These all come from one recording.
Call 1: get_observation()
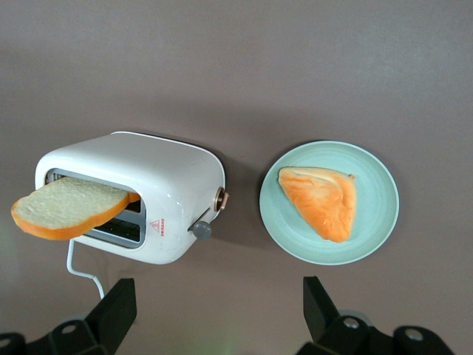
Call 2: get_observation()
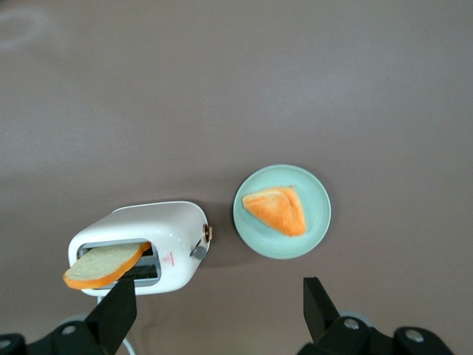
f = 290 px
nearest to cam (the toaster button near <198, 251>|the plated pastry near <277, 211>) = The toaster button
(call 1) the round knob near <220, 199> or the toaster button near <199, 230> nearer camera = The toaster button
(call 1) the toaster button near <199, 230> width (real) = 0.022 metres
